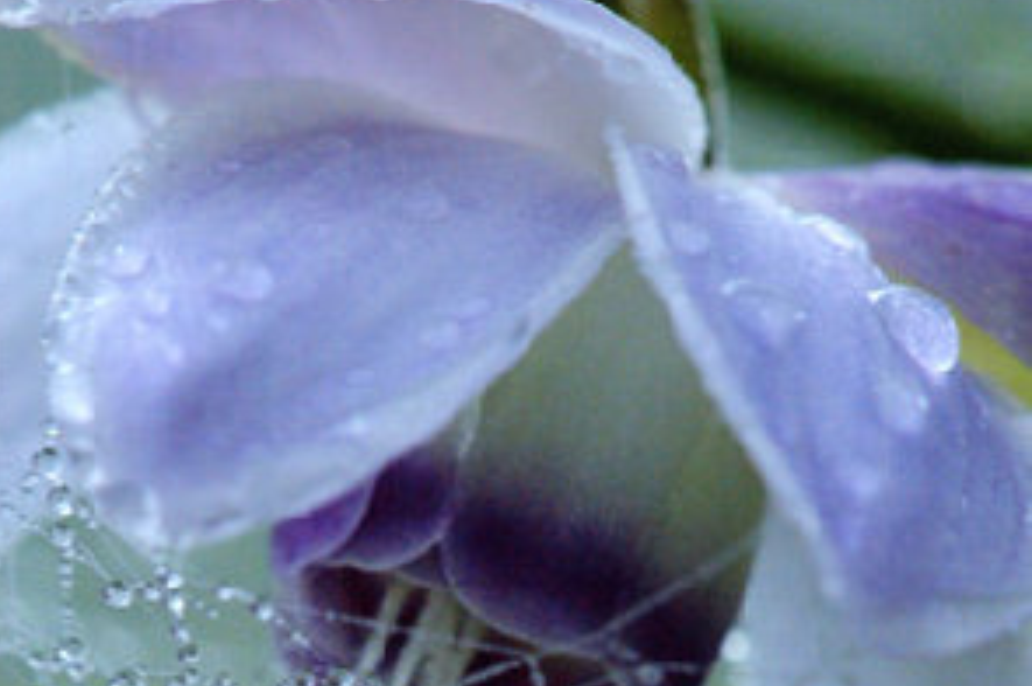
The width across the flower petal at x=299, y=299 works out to ten millimetres.
